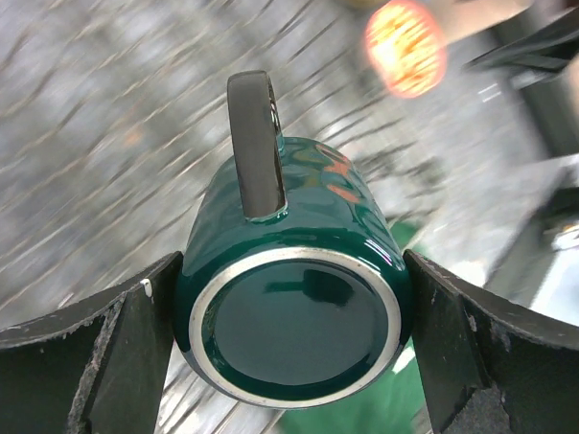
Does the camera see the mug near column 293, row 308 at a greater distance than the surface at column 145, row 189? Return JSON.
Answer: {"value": false}
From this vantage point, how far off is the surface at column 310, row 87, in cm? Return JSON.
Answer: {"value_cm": 44.9}
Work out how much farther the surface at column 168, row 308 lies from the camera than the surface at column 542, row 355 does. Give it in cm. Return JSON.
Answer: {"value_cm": 6.5}
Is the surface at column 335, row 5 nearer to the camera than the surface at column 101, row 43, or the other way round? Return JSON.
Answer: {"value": "surface at column 101, row 43"}
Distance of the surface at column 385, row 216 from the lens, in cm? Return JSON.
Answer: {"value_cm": 49.2}
